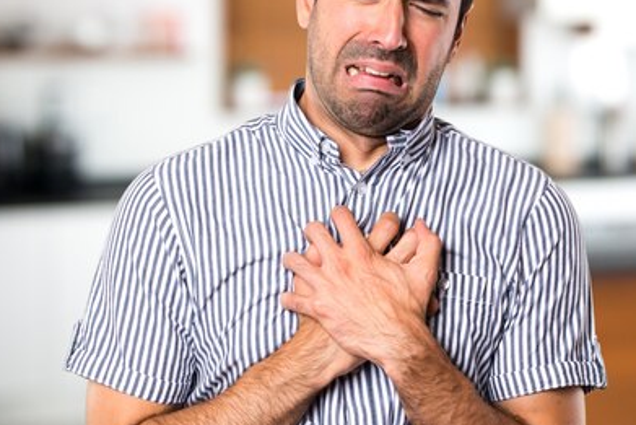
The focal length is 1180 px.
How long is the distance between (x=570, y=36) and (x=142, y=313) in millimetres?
5229

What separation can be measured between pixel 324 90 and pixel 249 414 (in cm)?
38

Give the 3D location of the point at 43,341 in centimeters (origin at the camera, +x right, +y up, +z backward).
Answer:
(-119, -56, -516)

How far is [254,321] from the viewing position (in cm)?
139

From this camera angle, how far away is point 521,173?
1.48m

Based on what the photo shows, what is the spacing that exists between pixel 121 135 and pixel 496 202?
4.53m

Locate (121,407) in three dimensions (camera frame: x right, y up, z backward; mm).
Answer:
(-227, -225, -1373)

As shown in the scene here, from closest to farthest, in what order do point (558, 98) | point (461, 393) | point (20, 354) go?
1. point (461, 393)
2. point (20, 354)
3. point (558, 98)

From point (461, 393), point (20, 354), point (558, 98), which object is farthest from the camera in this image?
point (558, 98)

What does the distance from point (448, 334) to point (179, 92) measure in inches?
179

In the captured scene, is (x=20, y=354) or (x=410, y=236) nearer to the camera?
(x=410, y=236)

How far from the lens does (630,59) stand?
6481 millimetres

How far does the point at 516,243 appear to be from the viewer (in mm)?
1438

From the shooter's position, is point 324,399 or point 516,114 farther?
point 516,114

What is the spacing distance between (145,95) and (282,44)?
29.7 inches

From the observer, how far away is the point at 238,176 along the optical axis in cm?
144

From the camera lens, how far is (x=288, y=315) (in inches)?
55.1

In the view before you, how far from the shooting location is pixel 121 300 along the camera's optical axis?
1.38 metres

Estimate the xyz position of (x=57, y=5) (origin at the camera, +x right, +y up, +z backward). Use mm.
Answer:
(-1247, 990, -5640)

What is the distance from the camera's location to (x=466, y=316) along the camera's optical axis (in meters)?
1.42

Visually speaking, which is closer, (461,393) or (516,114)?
(461,393)

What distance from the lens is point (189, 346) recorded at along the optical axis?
1.41 metres

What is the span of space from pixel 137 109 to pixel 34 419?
157cm
